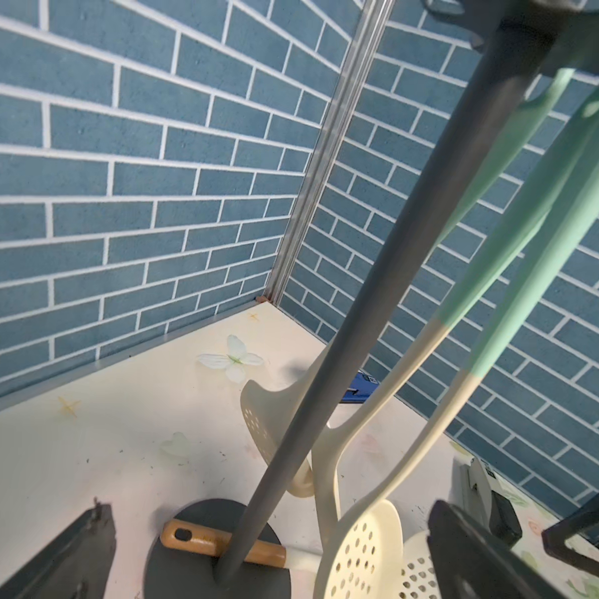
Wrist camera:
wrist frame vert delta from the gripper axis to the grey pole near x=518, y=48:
Up 0.113 meters.
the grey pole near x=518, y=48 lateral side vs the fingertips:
Right.
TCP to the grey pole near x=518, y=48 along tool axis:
0.073 meters.
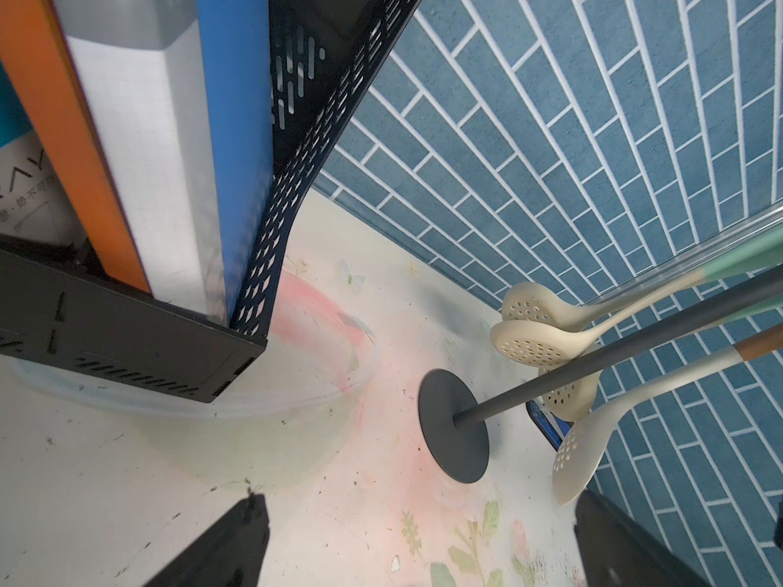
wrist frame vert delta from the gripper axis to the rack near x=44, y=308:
Up 0.023 meters.
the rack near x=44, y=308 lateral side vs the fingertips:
Left.
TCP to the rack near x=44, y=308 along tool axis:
0.073 meters.
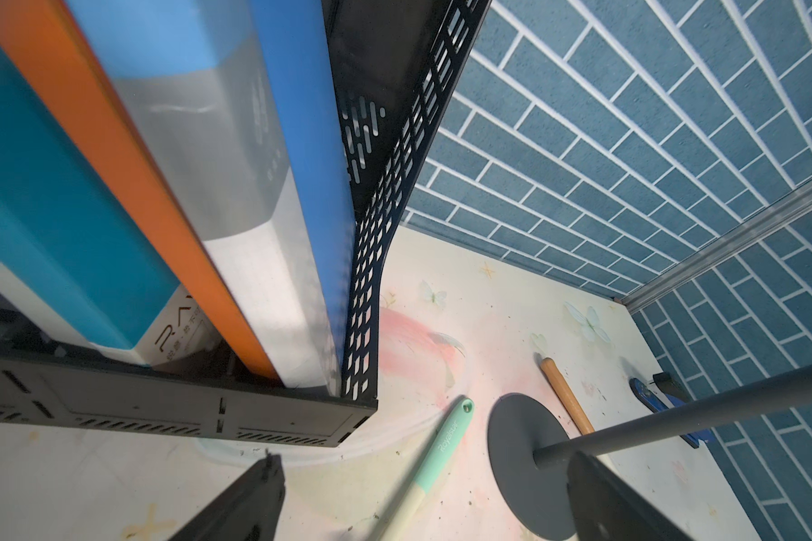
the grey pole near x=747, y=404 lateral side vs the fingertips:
Right.
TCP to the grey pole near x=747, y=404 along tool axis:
0.080 meters.
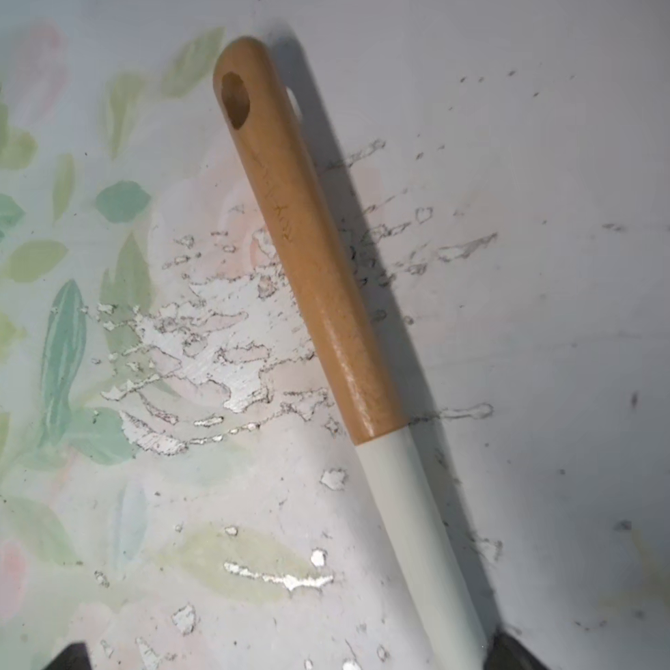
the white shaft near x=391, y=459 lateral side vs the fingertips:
Right.
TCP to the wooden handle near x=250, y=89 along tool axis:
0.101 meters.
